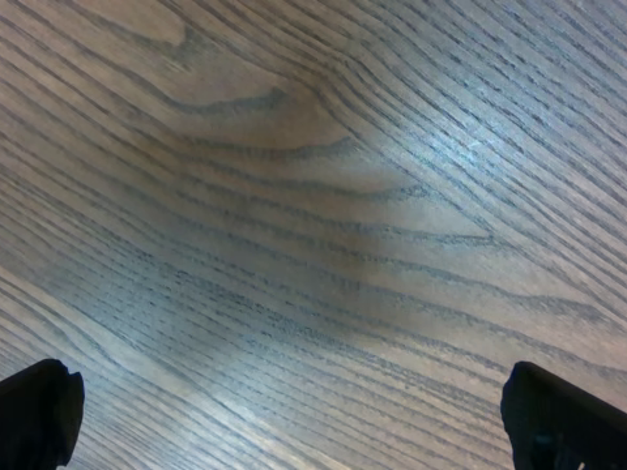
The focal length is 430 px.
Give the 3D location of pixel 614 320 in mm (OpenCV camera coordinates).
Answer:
(116, 33, 173)

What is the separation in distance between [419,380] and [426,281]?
0.04 metres

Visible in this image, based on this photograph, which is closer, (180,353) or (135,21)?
(135,21)

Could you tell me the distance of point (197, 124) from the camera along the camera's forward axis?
5.96 inches

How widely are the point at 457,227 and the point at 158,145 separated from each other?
0.12 m

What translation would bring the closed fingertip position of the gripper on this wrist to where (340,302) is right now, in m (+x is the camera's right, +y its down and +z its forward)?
(0.019, -0.007, 0.076)

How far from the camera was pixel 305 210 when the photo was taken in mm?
161

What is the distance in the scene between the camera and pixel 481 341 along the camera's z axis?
0.576 ft

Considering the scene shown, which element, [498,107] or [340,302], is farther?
[340,302]

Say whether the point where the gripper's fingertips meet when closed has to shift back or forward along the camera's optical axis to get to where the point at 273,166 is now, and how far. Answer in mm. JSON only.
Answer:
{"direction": "forward", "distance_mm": 61}

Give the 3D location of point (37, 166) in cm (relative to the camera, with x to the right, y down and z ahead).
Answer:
(-10.7, -2.7, 15.5)

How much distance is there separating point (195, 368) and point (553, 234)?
0.15 m

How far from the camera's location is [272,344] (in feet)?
0.58

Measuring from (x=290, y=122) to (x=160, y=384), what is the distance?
0.13 metres

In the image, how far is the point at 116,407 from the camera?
0.19 metres

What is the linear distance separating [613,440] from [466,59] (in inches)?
4.72

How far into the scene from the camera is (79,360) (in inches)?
7.04

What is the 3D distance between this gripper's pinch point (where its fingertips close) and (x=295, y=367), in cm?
8.7

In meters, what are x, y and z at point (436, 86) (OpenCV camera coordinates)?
(0.042, -0.051, 0.149)

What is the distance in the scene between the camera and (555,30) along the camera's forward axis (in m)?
0.14

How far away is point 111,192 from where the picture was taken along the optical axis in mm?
158

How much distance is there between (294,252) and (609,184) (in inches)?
4.52

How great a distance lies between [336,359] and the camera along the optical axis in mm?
178

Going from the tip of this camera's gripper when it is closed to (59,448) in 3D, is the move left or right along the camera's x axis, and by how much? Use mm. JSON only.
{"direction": "left", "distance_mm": 48}
